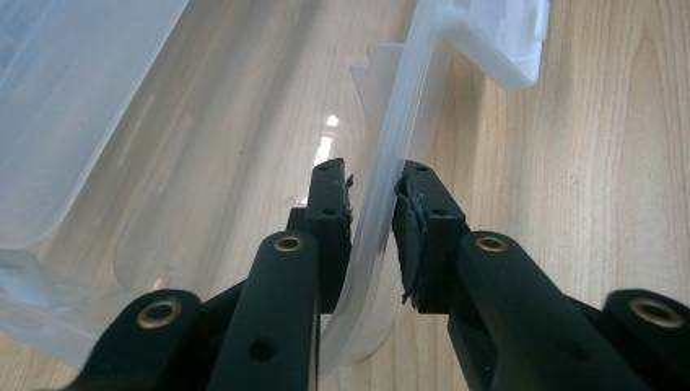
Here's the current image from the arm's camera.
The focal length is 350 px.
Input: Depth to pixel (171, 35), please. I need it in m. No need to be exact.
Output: 0.29 meters
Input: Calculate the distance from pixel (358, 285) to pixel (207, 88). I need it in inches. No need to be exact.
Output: 9 inches
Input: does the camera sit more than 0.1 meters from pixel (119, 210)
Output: yes
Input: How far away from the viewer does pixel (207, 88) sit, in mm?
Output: 254 millimeters
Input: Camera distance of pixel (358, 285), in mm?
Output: 92 millimeters
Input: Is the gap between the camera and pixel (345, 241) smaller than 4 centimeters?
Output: no
